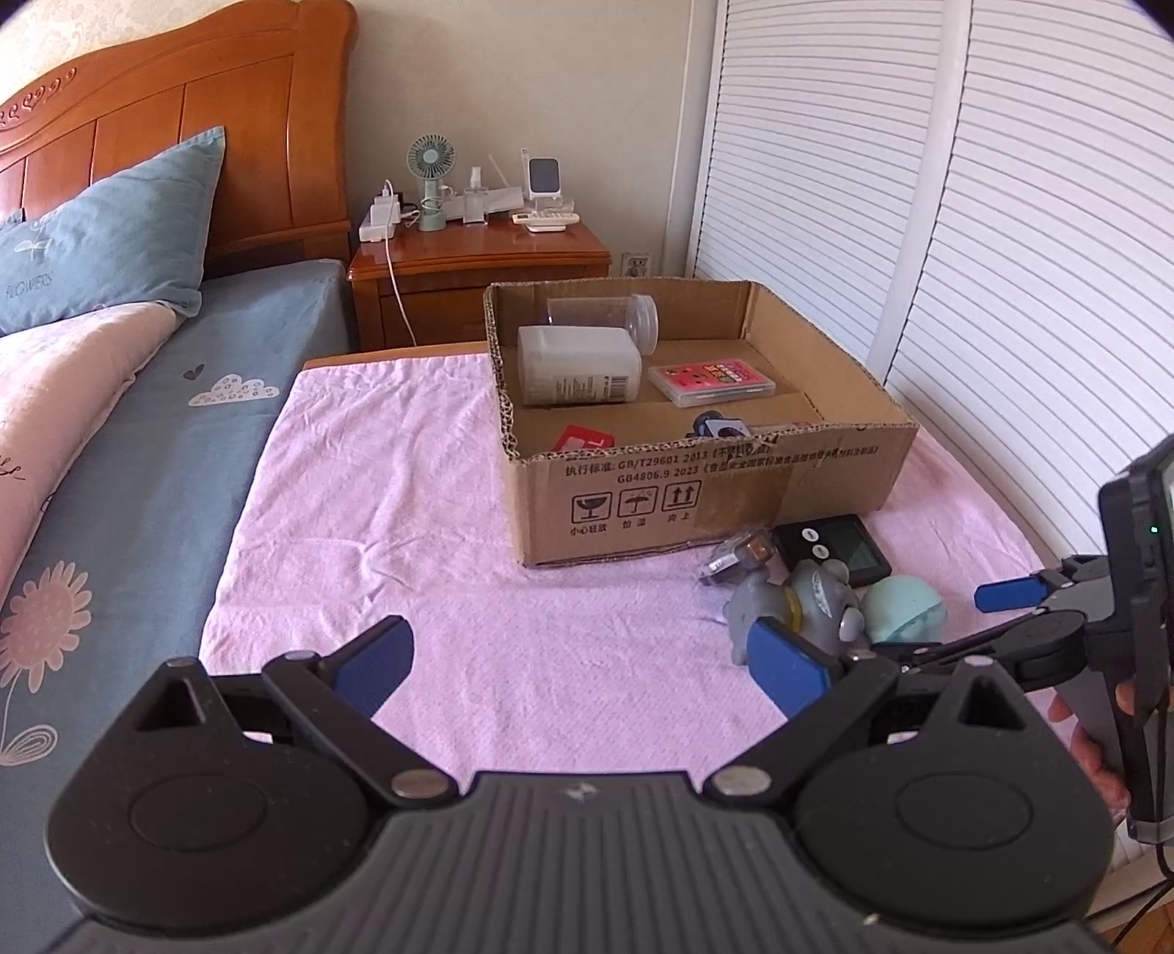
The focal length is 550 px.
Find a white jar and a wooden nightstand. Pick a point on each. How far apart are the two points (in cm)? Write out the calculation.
White jar: pixel (564, 362), depth ≈ 36.7 cm
Wooden nightstand: pixel (446, 269), depth ≈ 87.7 cm
Offset across the image ≈ 37.2 cm
Depth offset = 87.7 - 36.7 = 51.0 cm
Straight-line distance = sqrt(offset across the image^2 + depth offset^2) = sqrt(37.2^2 + 51.0^2) = 63.1 cm
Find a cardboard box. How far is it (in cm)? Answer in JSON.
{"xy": [662, 488], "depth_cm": 27.5}
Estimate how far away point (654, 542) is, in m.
0.302
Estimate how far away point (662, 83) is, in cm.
104.7
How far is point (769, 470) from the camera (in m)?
0.284
